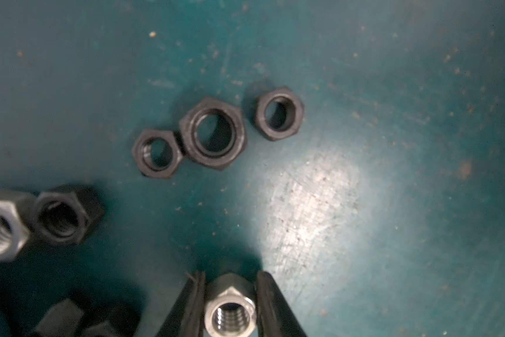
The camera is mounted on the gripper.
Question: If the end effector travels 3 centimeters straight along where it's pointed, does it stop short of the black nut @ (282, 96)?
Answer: No

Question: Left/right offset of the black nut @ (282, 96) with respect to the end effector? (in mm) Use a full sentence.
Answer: I need to move sideways to line up with the black nut @ (282, 96), and the move is 19 millimeters right.

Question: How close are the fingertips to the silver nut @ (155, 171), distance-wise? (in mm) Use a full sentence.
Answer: The silver nut @ (155, 171) is located 62 millimeters from the end effector's fingertips.

